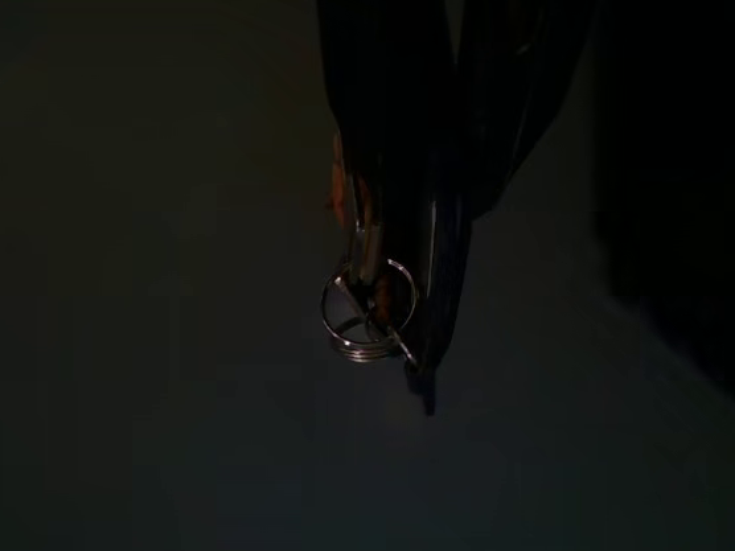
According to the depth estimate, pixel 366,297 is 100 millimetres from the camera.
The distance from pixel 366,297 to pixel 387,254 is 12 millimetres.
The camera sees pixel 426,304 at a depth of 94 millimetres.
